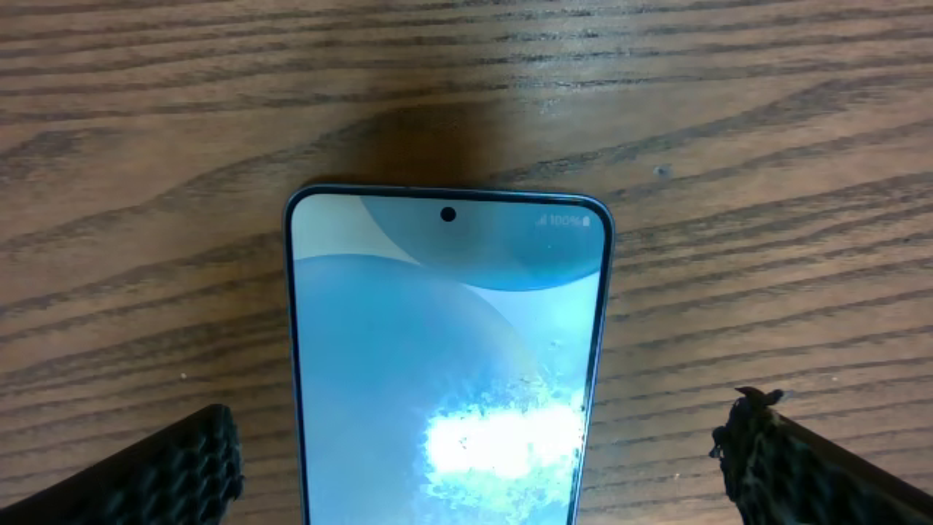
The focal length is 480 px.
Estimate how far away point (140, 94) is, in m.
0.107
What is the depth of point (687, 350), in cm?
12.6
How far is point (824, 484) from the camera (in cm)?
7.3
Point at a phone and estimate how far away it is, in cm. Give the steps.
Position in the image: (448, 279)
Edges: (292, 355), (596, 355)
Span in the image = 596 - 292 = 304 px
Actual span ≈ 7.5 cm
Distance = focal length · actual span / span in the image = 480 · 7.5 / 304 = 11.8 cm
